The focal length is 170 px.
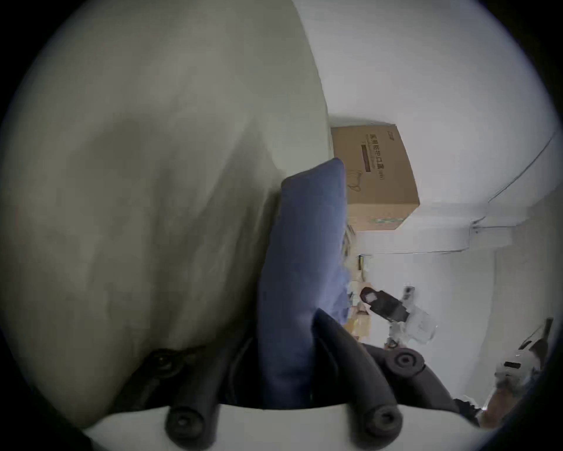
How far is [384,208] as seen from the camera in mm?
797

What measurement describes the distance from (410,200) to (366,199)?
246mm

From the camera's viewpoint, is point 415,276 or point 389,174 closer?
point 389,174

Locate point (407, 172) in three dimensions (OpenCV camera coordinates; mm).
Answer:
(694, -299, 723)

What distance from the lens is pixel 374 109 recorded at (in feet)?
2.57

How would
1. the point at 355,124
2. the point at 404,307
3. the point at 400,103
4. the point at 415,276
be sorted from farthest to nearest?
the point at 415,276, the point at 355,124, the point at 400,103, the point at 404,307

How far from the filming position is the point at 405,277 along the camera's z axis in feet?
8.13

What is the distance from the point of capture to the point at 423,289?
7.401 ft

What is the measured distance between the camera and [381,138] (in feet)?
2.73

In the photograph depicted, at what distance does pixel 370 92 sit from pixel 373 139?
299 mm

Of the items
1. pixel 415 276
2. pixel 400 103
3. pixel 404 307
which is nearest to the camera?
pixel 404 307

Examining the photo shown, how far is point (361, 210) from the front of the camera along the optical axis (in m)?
0.88

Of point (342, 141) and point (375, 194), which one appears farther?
point (342, 141)

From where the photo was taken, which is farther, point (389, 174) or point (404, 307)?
point (389, 174)

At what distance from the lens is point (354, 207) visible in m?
0.85

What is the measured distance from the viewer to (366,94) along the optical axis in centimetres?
69.7

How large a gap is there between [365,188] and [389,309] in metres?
0.70

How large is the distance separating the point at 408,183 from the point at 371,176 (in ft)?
0.69

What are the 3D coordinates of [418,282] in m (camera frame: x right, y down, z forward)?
(2.574, 1.066, 2.338)

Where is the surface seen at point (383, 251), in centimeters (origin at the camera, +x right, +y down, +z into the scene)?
(182.5, 44.3, 260.4)

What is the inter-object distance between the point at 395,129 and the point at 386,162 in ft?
1.01

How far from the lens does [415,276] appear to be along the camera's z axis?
2404 mm

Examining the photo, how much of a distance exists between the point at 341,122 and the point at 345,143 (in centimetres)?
19.9
